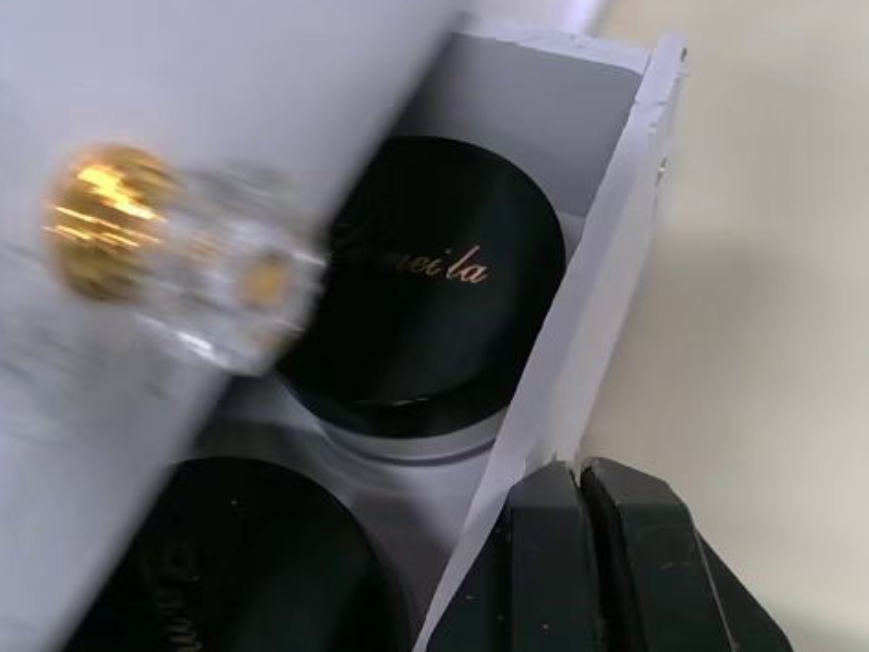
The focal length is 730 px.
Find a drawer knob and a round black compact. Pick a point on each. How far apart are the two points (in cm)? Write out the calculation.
Drawer knob: pixel (203, 250), depth: about 6.4 cm
Round black compact: pixel (443, 278), depth: about 11.5 cm
Gap across the image: about 1.9 cm
Depth gap = 11.5 - 6.4 = 5.1 cm
Total distance = sqrt(gap across the image^2 + depth gap^2) = sqrt(1.9^2 + 5.1^2) = 5.4 cm
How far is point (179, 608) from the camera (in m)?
0.094
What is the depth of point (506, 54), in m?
0.115
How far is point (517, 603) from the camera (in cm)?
6.3
